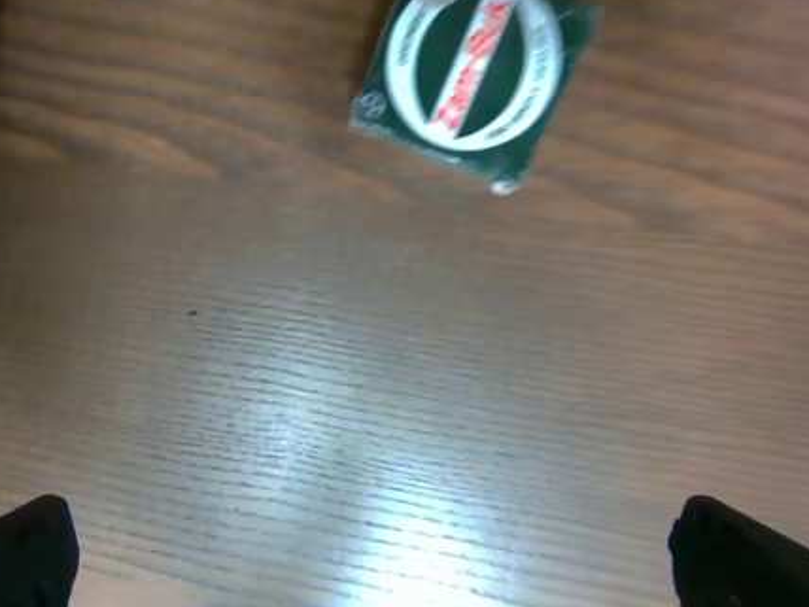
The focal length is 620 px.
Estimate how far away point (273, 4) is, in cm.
22.1
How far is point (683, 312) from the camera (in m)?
0.238
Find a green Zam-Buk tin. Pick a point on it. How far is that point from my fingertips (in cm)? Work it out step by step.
Where the fingertips would meet: pixel (361, 534), depth ≈ 9.5 cm
Green Zam-Buk tin: pixel (482, 40), depth ≈ 19.6 cm
Forward = object depth − fingertip depth = 19.6 − 9.5 = 10.1 cm
Right of the fingertips ≈ 3.8 cm
Down from the fingertips ≈ -12.2 cm
Straight-line distance = √(forward² + right² + down²) = √(10.1² + 3.8² + (-12.2)²) = 16.3 cm
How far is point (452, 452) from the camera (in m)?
0.254
